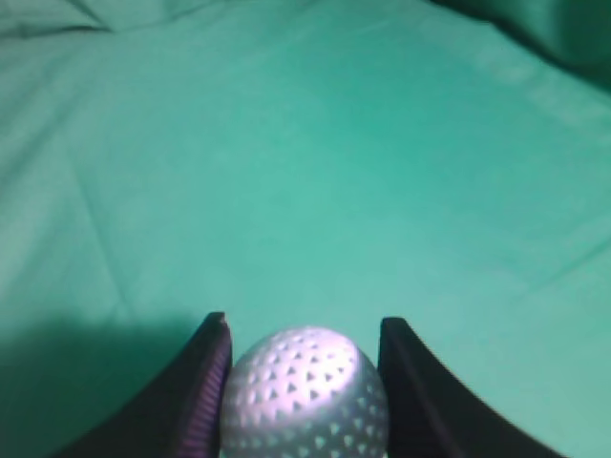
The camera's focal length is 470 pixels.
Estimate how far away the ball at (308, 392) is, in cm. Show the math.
Actual span ≈ 3.3 cm
Edge pixels: (225, 392), (384, 392)
Span in the image = 384 - 225 = 159 px
Distance from the camera = focal length × actual span / span in the image = 470 × 3.3 / 159 = 9.8 cm
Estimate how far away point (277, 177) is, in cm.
27.8
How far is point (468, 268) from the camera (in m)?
0.233
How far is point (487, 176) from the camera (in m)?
0.271
